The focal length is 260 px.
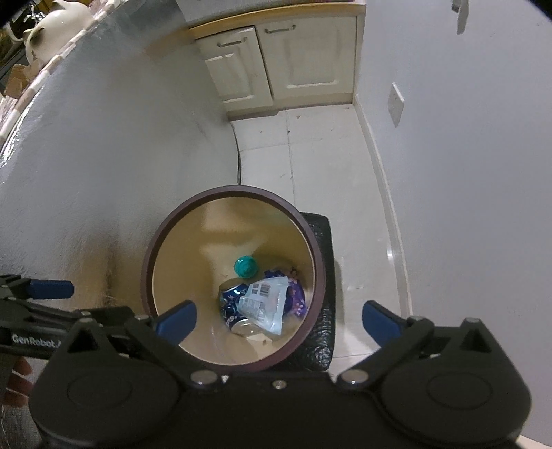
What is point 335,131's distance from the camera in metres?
0.978

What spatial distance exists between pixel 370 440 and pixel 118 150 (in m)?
0.454

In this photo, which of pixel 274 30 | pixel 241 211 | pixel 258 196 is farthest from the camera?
pixel 274 30

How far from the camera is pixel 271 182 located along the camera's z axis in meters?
0.943

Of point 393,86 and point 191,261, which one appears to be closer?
point 191,261

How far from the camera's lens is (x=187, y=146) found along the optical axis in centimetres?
57.5

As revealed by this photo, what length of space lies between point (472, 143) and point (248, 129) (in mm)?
925

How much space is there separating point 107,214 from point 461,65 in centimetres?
59.9

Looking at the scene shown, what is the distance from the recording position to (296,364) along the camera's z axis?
517 mm

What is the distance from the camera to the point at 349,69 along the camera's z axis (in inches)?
32.86

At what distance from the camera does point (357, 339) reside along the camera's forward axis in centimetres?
73.3

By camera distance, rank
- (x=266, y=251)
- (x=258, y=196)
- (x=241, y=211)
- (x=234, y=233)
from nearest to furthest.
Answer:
1. (x=258, y=196)
2. (x=241, y=211)
3. (x=234, y=233)
4. (x=266, y=251)

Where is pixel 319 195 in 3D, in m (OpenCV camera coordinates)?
(0.135, -0.158, 0.903)

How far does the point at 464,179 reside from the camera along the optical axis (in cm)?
35.5

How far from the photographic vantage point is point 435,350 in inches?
2.85

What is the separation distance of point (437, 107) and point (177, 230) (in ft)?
1.720

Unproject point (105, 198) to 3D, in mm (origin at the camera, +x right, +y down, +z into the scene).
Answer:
(-260, -61, 311)

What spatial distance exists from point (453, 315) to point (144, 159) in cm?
68.1

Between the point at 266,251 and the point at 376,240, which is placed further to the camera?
the point at 376,240

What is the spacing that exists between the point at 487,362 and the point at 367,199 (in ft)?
2.873

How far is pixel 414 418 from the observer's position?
0.125ft

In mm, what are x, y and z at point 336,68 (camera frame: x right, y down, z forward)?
(214, -671, 832)

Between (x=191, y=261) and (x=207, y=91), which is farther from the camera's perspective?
(x=207, y=91)
